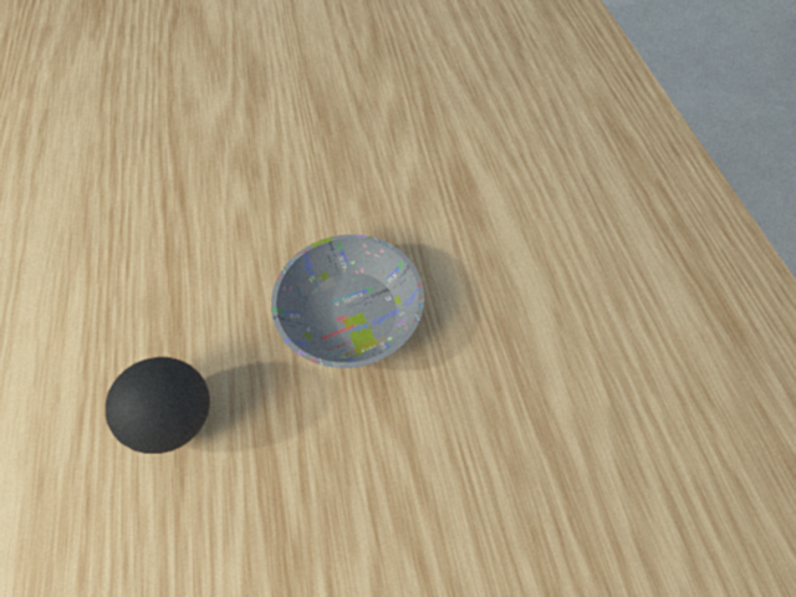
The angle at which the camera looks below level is 61°.
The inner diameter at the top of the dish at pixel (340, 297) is 3.7 inches.
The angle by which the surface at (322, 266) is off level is 50°.
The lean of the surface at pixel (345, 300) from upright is 90°.
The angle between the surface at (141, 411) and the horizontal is 25°.
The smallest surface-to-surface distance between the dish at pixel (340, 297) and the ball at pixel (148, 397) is 2.1 inches.
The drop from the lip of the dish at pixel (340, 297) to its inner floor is 0.8 inches.
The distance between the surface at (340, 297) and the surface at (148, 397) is 5.5 inches.
